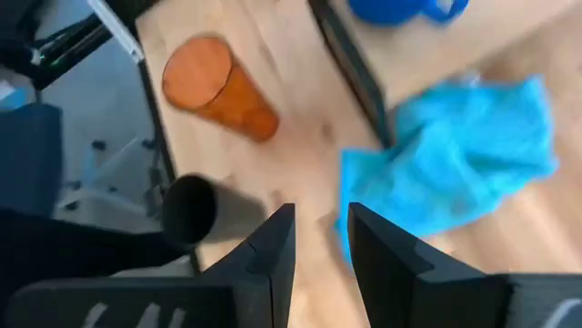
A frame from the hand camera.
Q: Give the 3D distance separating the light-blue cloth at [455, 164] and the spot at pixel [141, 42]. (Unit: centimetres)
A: roughly 62.7 cm
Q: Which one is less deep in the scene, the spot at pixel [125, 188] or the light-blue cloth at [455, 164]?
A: Closer: the light-blue cloth at [455, 164]
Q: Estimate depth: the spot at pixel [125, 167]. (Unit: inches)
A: Estimated at 65.6 in.
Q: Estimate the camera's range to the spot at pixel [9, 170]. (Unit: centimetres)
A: Estimated at 117.3 cm.
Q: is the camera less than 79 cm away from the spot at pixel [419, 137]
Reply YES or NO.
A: YES
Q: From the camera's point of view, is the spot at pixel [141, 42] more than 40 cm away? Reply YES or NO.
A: YES
